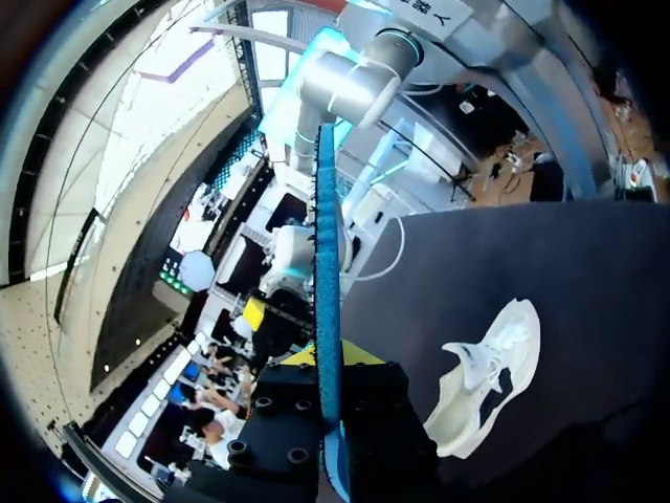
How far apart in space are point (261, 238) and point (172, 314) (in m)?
4.244

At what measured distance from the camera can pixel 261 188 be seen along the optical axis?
6.462 meters

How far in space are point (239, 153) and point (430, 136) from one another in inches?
229.92

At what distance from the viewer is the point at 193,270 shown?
14.323 ft

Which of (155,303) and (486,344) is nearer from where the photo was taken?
(486,344)

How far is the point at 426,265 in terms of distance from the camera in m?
0.643

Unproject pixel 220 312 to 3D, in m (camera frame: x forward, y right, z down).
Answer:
(6.462, -3.700, 1.844)

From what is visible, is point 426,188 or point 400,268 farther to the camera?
point 426,188

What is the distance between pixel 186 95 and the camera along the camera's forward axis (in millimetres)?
2958

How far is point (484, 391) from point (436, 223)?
1.973 ft

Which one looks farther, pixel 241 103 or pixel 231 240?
pixel 231 240

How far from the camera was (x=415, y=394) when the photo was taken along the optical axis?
1.322 feet

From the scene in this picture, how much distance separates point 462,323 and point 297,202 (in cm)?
695.1

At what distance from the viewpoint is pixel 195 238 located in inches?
229.08

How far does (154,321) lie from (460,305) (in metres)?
8.513

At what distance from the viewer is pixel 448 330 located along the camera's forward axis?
434 mm

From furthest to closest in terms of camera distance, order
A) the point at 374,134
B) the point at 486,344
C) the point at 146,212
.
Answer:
the point at 146,212
the point at 374,134
the point at 486,344

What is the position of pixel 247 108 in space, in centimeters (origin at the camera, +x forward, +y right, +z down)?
(510.9, -251.4, -436.2)

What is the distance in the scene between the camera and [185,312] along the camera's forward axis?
615.7 cm

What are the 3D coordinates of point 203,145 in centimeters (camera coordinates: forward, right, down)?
(456.5, -340.0, -293.0)

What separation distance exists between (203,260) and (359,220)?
4.068m

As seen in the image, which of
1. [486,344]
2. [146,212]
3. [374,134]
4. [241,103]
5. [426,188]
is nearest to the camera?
[486,344]

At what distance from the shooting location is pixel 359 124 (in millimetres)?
360
